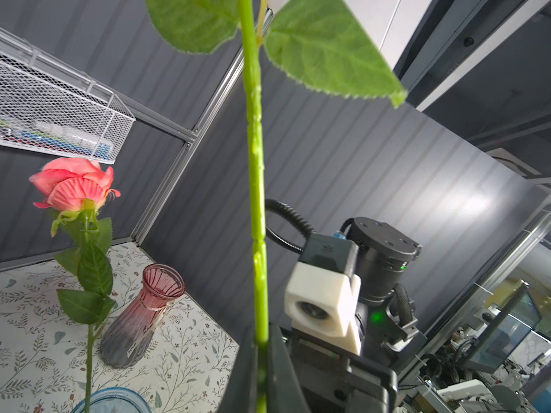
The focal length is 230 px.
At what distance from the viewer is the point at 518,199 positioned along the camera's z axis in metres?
0.70

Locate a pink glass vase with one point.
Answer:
(140, 318)

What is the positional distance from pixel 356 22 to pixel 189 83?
2.500 feet

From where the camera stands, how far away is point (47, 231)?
58.2 cm

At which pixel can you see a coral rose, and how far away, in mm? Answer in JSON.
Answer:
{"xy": [74, 184], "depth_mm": 229}

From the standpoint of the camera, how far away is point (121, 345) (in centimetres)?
47.7

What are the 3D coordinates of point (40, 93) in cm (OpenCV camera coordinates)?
(-37.5, -16.9, 34.3)

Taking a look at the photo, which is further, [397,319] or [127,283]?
[127,283]

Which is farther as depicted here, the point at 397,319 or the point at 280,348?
the point at 397,319

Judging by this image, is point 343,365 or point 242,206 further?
point 242,206

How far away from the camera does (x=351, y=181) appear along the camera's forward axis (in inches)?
30.70

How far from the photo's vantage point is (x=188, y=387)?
0.57m

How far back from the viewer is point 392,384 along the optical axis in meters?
0.15

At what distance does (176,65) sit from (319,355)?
723 mm

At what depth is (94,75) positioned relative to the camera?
1.522ft

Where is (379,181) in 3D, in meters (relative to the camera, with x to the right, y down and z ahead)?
(0.329, -0.074, 0.765)

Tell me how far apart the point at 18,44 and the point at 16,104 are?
0.283 ft

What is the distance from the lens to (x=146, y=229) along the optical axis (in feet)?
3.02

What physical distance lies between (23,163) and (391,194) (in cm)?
94.3
